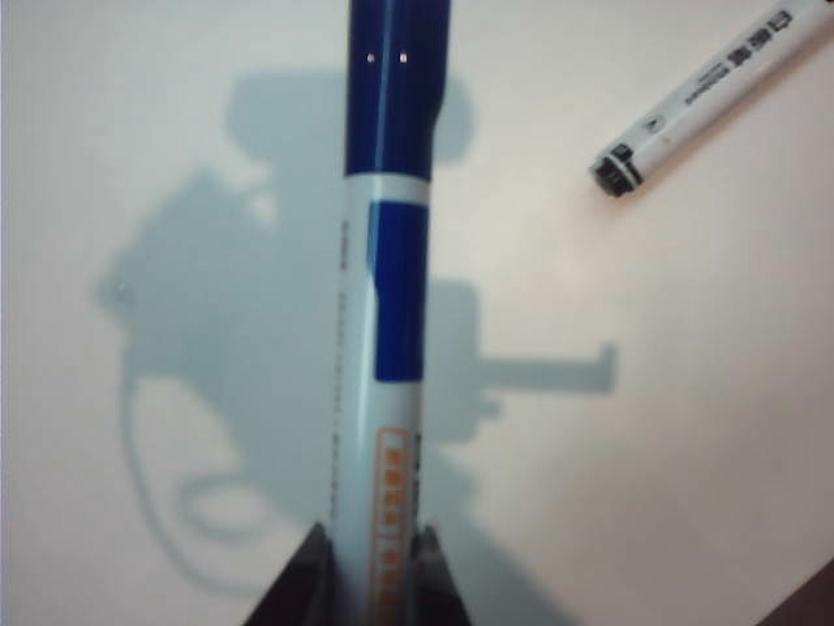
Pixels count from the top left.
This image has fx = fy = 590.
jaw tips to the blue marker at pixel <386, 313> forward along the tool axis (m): 0.007
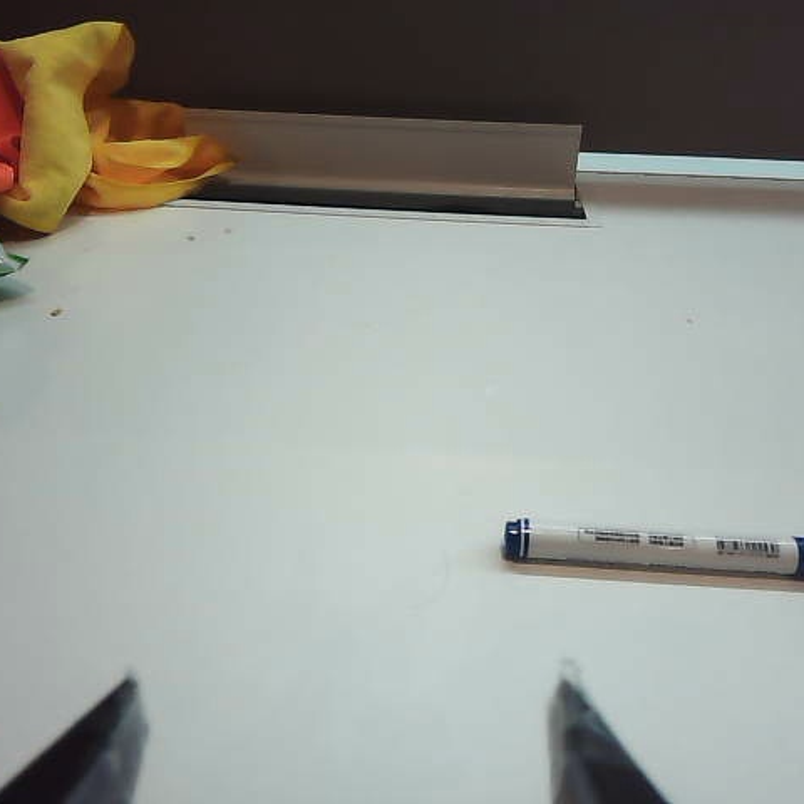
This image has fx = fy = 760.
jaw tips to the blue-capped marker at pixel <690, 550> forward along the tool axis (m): 0.170
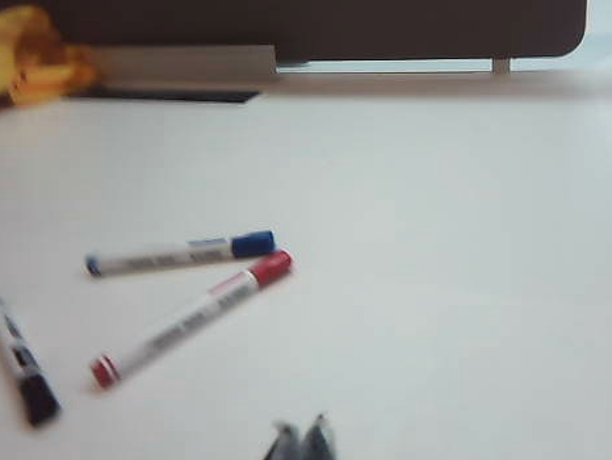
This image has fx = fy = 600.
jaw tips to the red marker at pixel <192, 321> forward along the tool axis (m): 0.220
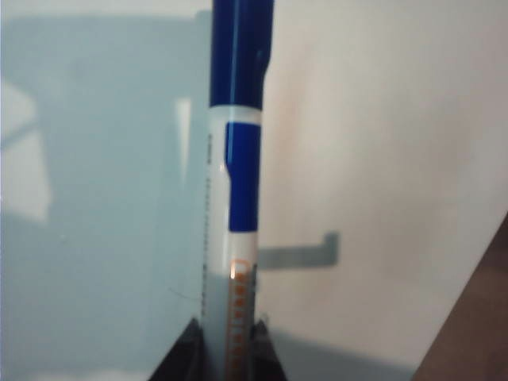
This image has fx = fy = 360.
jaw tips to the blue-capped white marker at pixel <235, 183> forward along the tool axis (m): 0.007
